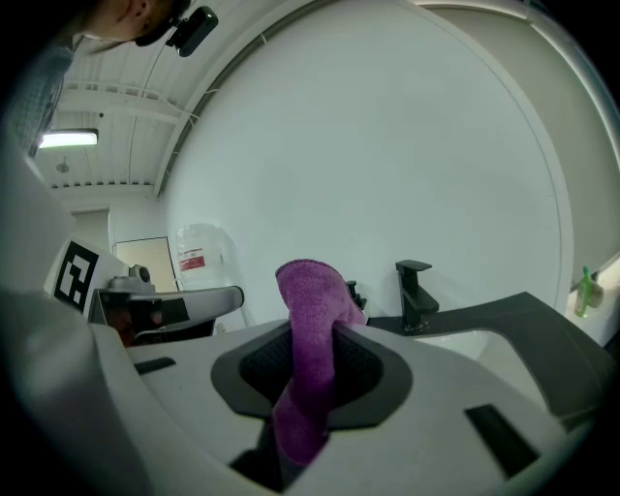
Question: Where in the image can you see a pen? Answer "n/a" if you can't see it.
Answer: n/a

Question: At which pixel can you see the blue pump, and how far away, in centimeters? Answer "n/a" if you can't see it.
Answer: n/a

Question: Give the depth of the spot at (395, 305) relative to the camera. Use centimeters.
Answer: 41.3 cm

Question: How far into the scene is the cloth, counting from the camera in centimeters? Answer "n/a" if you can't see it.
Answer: 8.4 cm

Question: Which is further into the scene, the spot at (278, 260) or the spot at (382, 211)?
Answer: the spot at (278, 260)

